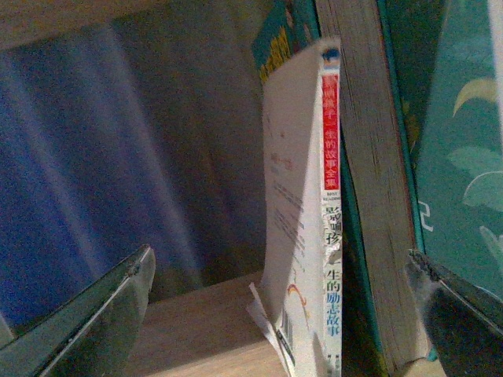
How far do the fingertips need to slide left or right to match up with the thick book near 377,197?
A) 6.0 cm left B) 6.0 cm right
B)
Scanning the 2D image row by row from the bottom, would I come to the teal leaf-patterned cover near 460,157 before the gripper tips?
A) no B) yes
A)
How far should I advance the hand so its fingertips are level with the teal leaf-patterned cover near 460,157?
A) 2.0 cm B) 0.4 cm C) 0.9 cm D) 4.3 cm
D)
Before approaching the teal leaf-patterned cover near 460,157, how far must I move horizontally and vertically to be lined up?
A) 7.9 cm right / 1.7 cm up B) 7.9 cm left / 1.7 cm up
A)
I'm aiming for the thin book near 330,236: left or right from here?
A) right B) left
A)
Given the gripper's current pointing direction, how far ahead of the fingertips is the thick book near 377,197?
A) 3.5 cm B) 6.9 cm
B)
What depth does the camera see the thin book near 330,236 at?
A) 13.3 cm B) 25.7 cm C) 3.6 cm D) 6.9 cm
A)
